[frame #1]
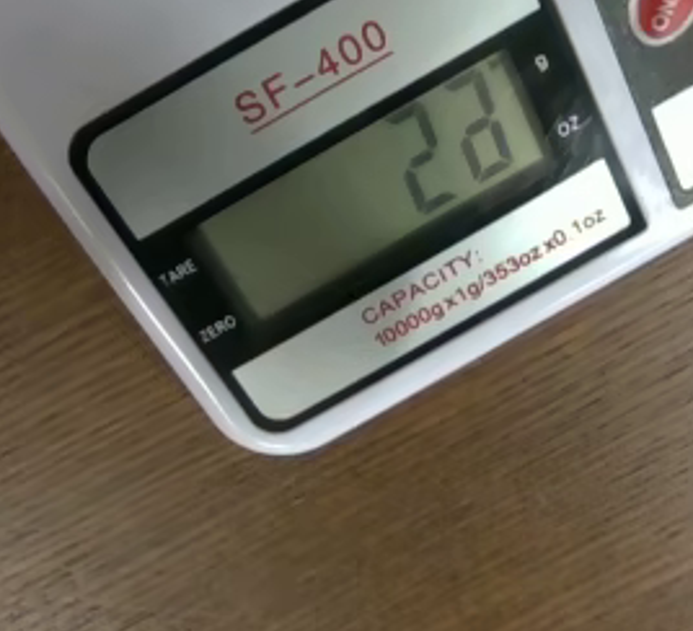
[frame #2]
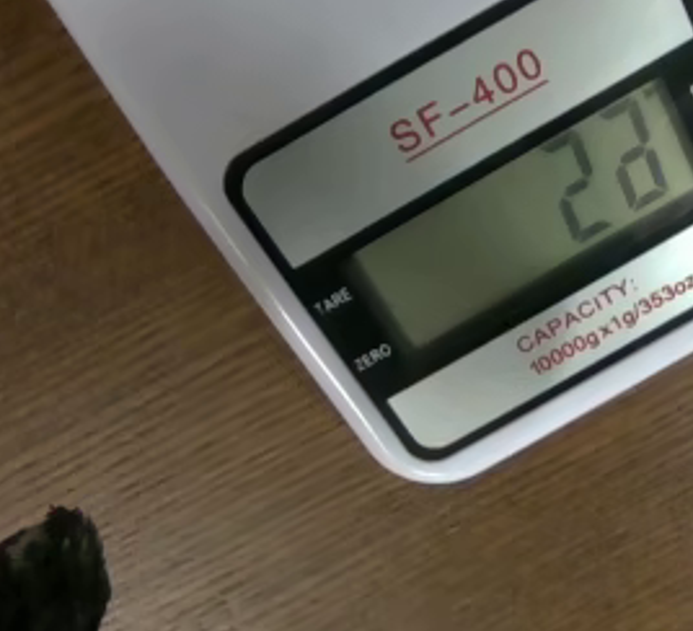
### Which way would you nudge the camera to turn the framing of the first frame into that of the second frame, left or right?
left

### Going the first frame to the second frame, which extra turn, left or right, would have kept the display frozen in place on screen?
right

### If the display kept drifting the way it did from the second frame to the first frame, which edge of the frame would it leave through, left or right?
left

